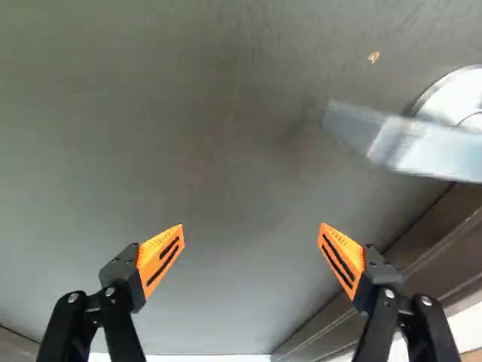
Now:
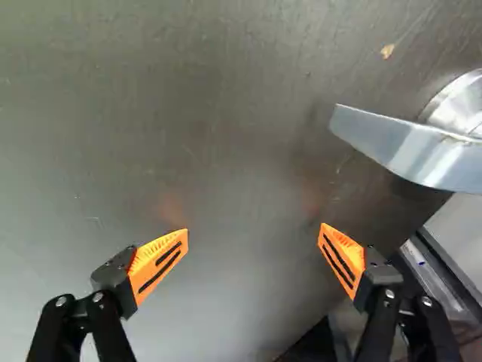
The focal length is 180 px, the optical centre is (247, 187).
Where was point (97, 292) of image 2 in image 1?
on the gripper
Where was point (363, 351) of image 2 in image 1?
on the gripper
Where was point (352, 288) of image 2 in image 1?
on the gripper
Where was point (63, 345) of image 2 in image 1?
on the gripper
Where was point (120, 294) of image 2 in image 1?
on the gripper
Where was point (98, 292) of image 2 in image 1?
on the gripper
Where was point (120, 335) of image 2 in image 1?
on the gripper
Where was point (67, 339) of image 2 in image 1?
on the gripper
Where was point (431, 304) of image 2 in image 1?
on the gripper
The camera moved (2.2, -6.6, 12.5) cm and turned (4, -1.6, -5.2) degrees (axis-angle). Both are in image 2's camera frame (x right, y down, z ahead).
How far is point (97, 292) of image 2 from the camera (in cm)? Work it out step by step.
In image 1: it moves with the camera, so can't triangulate
Estimated depth: about 9.8 cm
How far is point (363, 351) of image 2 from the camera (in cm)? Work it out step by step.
In image 1: it moves with the camera, so can't triangulate
Estimated depth: about 7.5 cm
